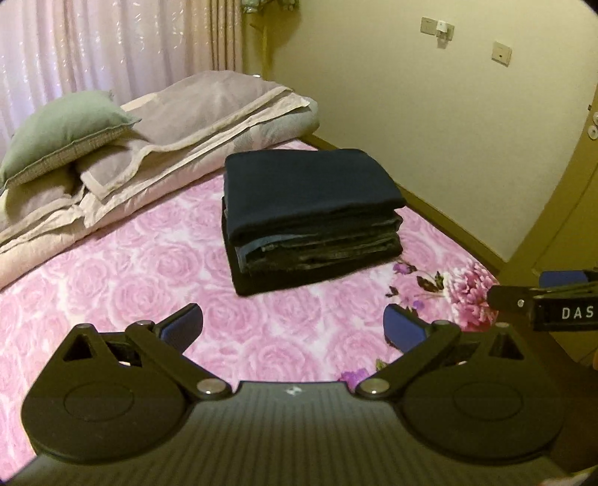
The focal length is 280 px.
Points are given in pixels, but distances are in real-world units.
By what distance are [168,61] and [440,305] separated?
1799 mm

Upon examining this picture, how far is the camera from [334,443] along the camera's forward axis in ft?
0.142

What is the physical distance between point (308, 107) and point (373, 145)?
0.831 m

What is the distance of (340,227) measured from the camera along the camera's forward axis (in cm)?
45.3

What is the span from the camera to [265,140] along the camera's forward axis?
78.4cm

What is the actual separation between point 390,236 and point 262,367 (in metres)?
0.328

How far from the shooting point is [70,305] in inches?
16.18

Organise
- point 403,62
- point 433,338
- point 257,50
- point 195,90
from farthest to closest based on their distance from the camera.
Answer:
1. point 257,50
2. point 403,62
3. point 195,90
4. point 433,338

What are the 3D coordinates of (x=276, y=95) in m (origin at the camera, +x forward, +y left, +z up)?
(0.775, 0.066, 0.459)

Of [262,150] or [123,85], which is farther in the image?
[123,85]

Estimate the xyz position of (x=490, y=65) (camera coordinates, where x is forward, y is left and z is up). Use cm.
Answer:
(85.5, -89.1, 82.4)

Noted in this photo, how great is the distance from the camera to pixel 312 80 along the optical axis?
1625mm

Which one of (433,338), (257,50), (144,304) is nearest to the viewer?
(433,338)

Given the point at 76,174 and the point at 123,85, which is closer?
the point at 76,174

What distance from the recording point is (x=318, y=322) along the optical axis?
0.456 m

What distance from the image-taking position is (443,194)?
4.538 feet

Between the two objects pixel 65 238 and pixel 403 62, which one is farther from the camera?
pixel 403 62

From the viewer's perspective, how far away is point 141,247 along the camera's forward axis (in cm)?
53.9

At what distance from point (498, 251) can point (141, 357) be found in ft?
5.490

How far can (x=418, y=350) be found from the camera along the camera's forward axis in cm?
7.4

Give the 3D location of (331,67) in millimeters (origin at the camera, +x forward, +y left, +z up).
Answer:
(1472, -207, 1091)

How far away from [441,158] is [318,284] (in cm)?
119.1

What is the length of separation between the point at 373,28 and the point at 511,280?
1.556 meters
